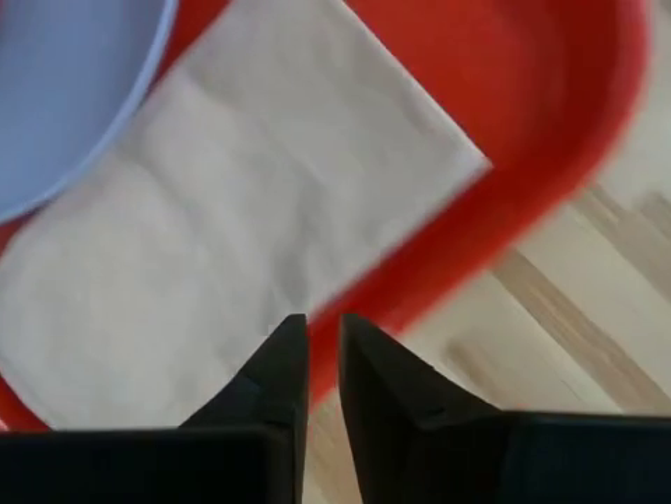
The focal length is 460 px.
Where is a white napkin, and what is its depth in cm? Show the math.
Location: (291, 156)
Opposite edges: (19, 395), (391, 56)
Size in the image = sqrt((391 - 19)^2 + (395 - 56)^2) = 503 px
True size ≈ 23.3 cm
Distance from the camera = focal length * true size / size in the image = 460 * 23.3 / 503 = 21.3 cm
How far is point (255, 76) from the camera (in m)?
0.19
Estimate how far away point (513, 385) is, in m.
0.21
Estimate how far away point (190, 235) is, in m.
0.21
